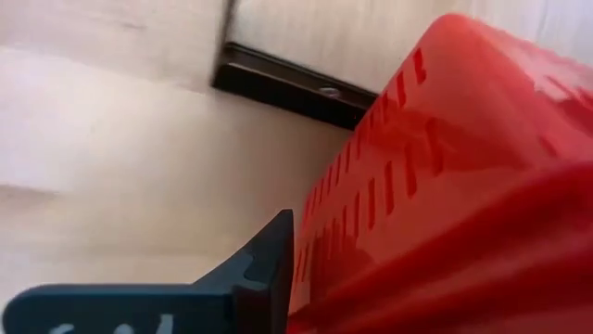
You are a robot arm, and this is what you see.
The lateral move that lines the hand up with the red basket at [446, 239] is 1.7 cm right.
From the lens, the red basket at [446, 239] is about 5.4 cm away.
